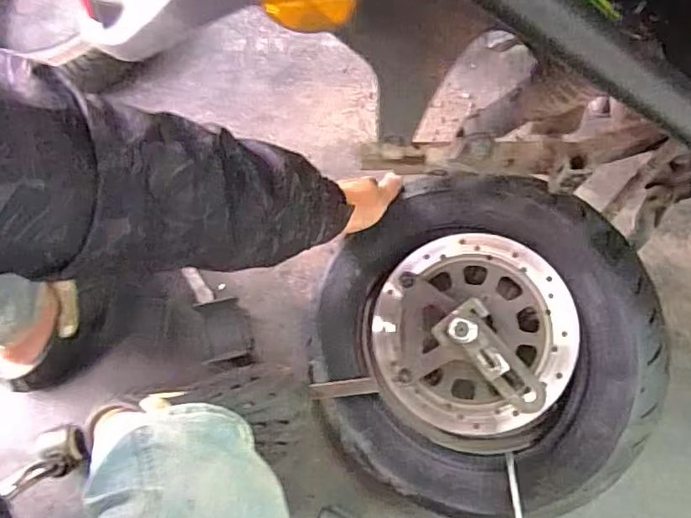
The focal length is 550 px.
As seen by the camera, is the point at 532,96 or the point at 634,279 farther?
the point at 634,279

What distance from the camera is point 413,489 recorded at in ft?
2.119

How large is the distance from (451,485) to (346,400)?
0.158m

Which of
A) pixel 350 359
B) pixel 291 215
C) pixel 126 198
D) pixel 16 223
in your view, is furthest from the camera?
pixel 350 359

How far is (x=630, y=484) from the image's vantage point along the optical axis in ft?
2.409

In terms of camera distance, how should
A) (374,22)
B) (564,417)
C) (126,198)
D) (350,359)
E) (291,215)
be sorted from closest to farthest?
(126,198) < (374,22) < (291,215) < (564,417) < (350,359)

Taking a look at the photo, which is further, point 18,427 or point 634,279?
point 18,427

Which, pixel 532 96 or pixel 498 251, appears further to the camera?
pixel 498 251

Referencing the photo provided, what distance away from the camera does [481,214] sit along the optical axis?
607 mm

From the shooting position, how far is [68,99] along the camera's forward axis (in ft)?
1.110

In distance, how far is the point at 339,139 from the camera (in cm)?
85.1

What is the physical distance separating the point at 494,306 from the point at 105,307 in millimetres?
526

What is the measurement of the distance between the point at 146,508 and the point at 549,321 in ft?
1.427

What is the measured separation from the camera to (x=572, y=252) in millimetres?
564

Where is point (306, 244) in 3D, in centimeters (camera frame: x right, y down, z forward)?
(-3.8, -1.4, 52.8)

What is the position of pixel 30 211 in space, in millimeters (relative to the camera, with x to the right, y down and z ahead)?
(-174, -26, 302)

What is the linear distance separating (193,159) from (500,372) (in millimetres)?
361

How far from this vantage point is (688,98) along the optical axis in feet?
0.919

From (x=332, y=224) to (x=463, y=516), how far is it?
36.3 cm

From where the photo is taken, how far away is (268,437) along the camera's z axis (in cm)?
66.5

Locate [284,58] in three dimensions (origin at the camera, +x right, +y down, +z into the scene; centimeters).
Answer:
(-9.7, -31.8, 88.3)

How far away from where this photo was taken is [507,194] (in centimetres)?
59.0

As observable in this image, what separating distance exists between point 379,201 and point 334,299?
154 mm
